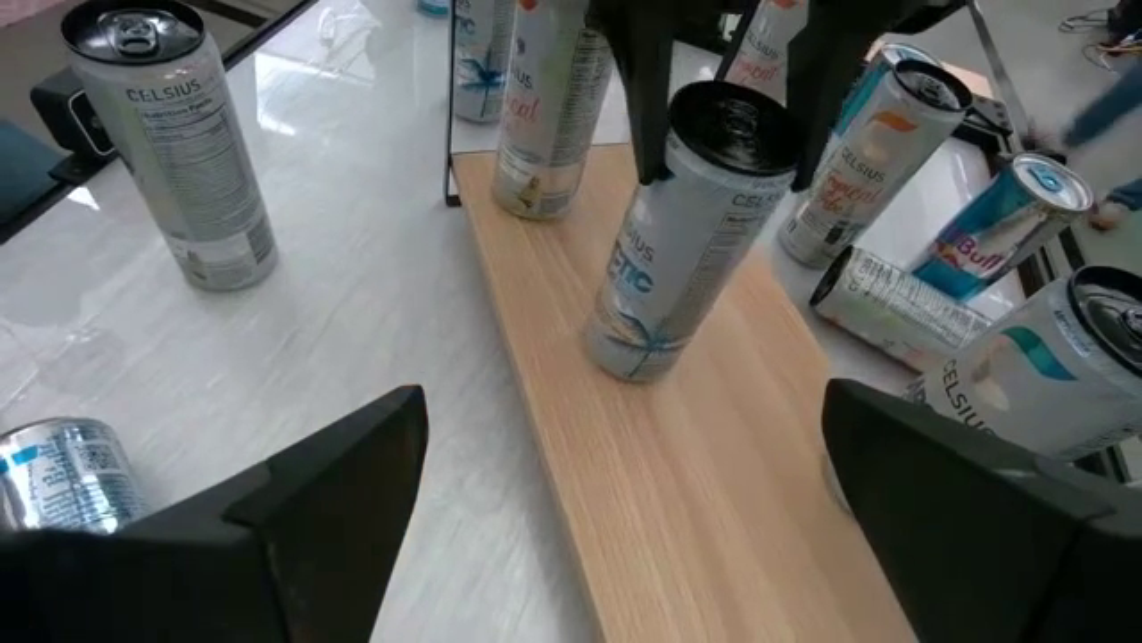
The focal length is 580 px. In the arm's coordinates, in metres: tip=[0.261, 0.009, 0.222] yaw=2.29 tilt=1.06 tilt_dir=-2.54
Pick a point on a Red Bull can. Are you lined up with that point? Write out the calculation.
Red Bull can: at (1037, 197)
Spot straight below the gripper: below the image
Gap right in the image: about 0.306 m
Gap up in the image: about 0.233 m
Image right, in the arm's axes = (cos(yaw), sin(yaw)) = (cos(2.29), sin(2.29)) = (-0.659, 0.752)
Image up, in the arm's axes = (-sin(yaw), cos(yaw)) = (-0.752, -0.659)
Move = gap right * image right + gap up * image up = 0.306 * (-0.659, 0.752) + 0.233 * (-0.752, -0.659) = (-0.377, 0.077) m
New position = tip + move = (0.261, 0.009) + (-0.377, 0.077) = (-0.116, 0.086) m
Distance to move = sqrt((-0.377)^2 + 0.077^2) = 0.385 m
Lined up (within 0.02 m)? 0.385 >= 0.02, so no
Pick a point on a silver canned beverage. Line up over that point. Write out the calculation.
Silver canned beverage: at (1041, 384)
Spot straight below the gripper: below the image
Gap right in the image: about 0.169 m
Gap up in the image: about 0.056 m
Image right, in the arm's axes = (cos(yaw), sin(yaw)) = (cos(2.29), sin(2.29)) = (-0.659, 0.752)
Image up, in the arm's axes = (-sin(yaw), cos(yaw)) = (-0.752, -0.659)
Move = gap right * image right + gap up * image up = 0.169 * (-0.659, 0.752) + 0.056 * (-0.752, -0.659) = (-0.153, 0.090) m
New position = tip + move = (0.261, 0.009) + (-0.153, 0.090) = (0.108, 0.099) m
Distance to move = sqrt((-0.153)^2 + 0.090^2) = 0.178 m
Lined up before the move (within 0.02 m)? 0.178 >= 0.02, so no
